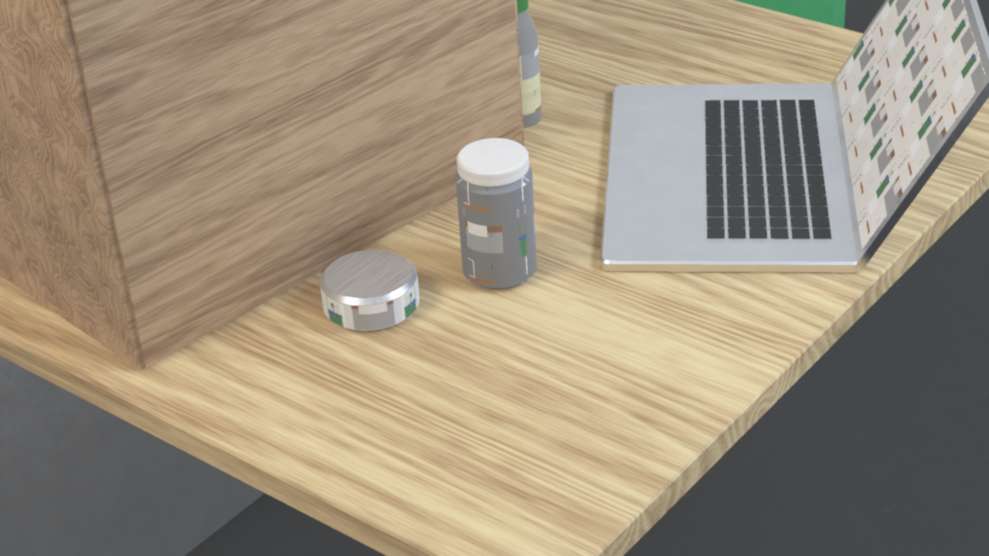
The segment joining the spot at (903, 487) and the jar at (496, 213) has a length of 1.36 m.
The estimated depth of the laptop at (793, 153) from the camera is 1.68 m.
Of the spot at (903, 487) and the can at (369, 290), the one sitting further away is the spot at (903, 487).
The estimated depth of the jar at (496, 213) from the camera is 1.49 m.
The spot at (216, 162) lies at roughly 1.44 m from the camera.
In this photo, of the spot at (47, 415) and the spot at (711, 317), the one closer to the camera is the spot at (711, 317).
